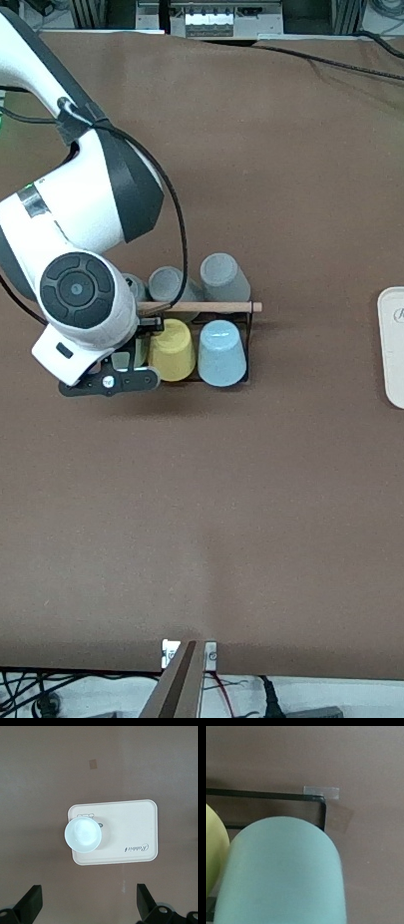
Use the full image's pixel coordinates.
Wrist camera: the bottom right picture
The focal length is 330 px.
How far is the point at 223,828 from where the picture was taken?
0.20 m

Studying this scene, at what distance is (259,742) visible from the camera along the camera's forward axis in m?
0.27

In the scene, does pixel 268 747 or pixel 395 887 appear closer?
pixel 268 747

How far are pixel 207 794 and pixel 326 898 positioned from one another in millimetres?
169

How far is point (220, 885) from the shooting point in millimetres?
167

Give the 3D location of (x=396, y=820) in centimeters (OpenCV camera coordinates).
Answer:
(8.1, -0.4, 29.4)

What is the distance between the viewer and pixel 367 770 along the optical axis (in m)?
0.28

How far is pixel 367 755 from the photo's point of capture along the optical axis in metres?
0.27

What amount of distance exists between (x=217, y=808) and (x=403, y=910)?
0.21 metres

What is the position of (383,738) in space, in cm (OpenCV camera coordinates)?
(6.3, -7.0, 26.7)

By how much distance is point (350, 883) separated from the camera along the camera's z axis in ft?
1.04

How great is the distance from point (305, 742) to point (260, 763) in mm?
41

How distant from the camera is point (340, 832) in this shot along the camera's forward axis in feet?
0.97

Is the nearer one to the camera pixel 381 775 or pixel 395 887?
pixel 381 775

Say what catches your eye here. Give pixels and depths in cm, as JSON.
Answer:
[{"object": "pale green cup", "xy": [278, 919], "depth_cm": 12.8}]

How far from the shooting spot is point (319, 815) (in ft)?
0.94

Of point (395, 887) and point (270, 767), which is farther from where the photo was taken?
point (395, 887)

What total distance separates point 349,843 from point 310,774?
0.07m
